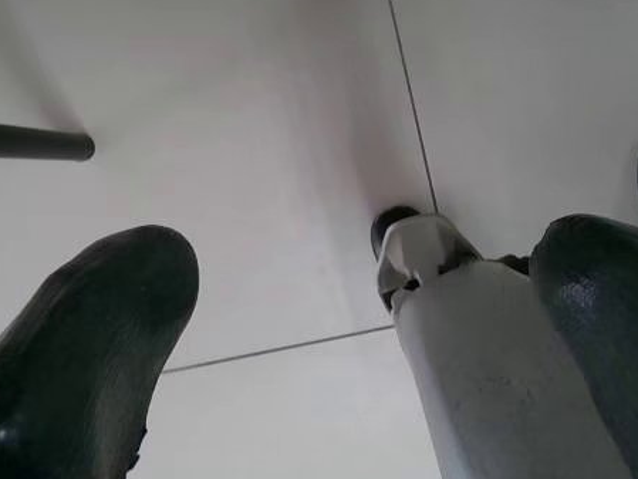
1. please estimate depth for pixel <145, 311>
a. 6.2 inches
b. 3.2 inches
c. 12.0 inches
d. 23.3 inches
b
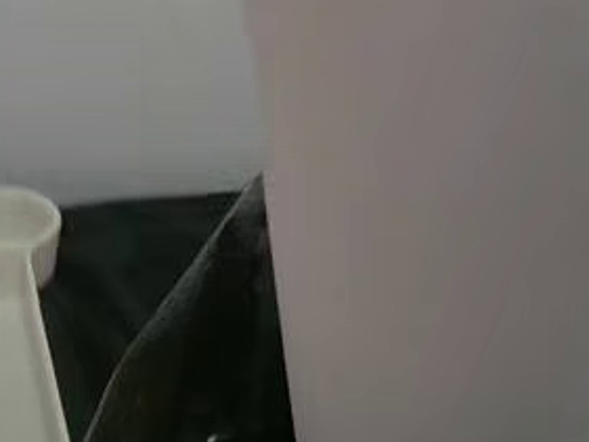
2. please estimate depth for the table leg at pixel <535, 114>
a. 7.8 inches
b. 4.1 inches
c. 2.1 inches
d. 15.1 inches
c
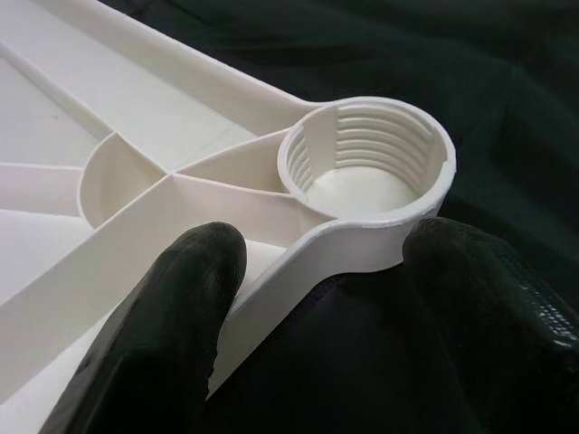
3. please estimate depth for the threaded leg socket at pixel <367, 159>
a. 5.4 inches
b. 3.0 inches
a
